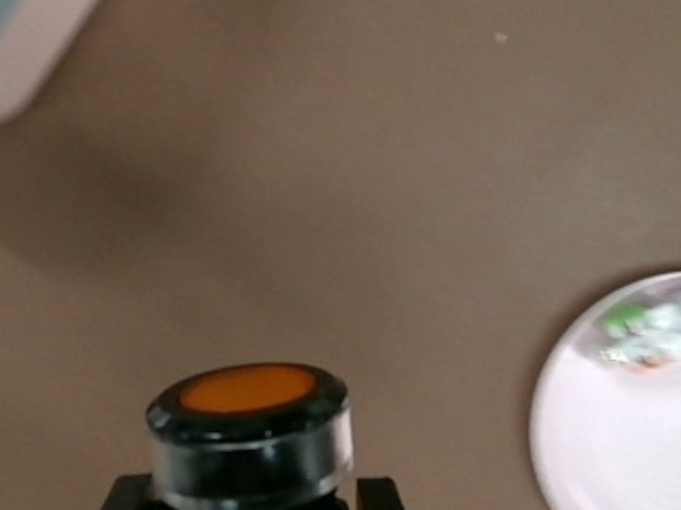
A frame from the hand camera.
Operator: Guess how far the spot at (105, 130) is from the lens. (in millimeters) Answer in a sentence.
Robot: It's roughly 502 mm from the lens.
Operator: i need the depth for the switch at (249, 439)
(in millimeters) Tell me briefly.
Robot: 127 mm from the camera.
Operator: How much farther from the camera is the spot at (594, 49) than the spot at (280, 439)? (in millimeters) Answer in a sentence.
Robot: The gap is 343 mm.
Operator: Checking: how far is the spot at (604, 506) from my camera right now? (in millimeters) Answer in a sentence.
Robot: The depth is 485 mm.
